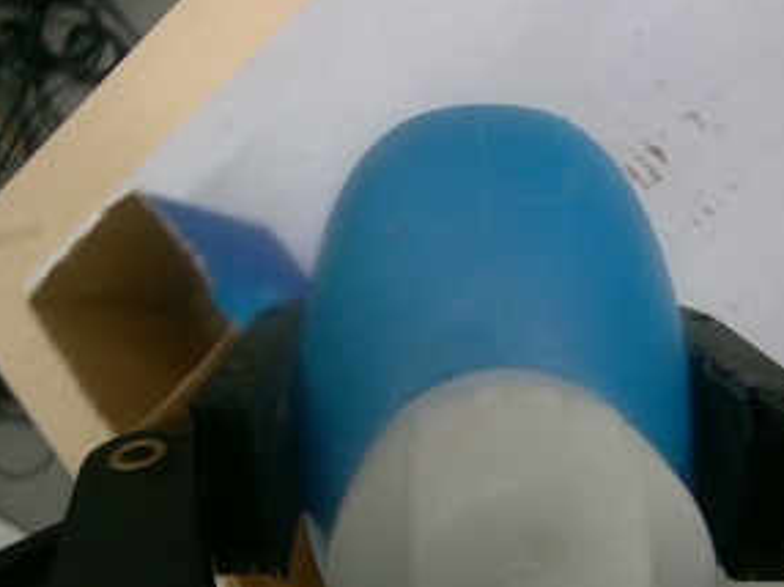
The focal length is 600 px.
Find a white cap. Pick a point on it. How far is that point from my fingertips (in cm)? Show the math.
Where the fingertips would meet: at (470, 360), depth ≈ 11.4 cm
White cap: at (522, 538), depth ≈ 5.5 cm
Forward = object depth - fingertip depth = 5.5 - 11.4 = -5.9 cm
Right of the fingertips ≈ 0.0 cm
Down from the fingertips ≈ 1.3 cm
Total distance = √(forward² + right² + down²) = √((-5.9)² + 0.0² + 1.3²) = 6.0 cm
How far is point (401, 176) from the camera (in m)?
0.088
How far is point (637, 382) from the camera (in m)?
0.075
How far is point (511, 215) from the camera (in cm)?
8.1
